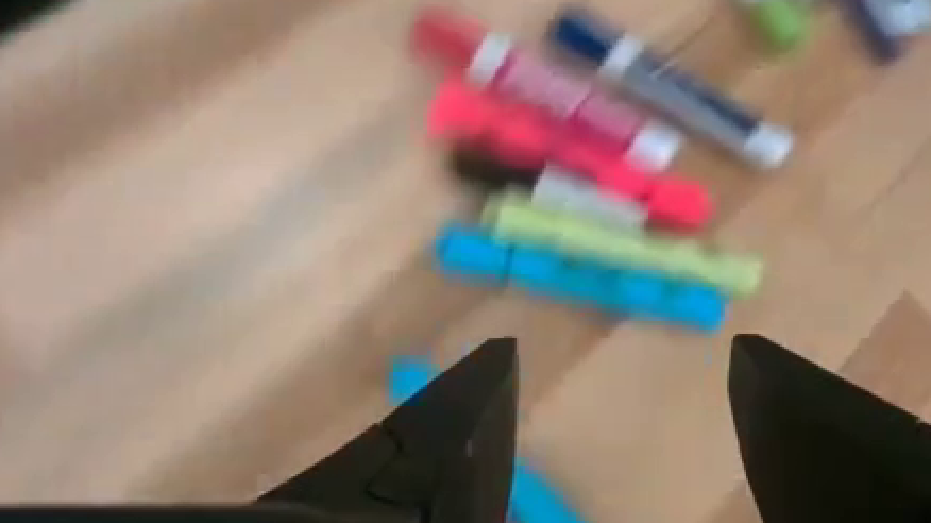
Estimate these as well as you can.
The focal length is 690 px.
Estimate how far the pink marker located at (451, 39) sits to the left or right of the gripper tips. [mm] left 58
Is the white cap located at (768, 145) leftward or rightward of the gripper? right
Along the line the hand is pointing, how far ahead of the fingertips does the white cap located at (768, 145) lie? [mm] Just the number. 214
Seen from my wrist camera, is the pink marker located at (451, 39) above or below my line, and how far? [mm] up 41
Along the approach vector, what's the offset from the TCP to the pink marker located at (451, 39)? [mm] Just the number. 193
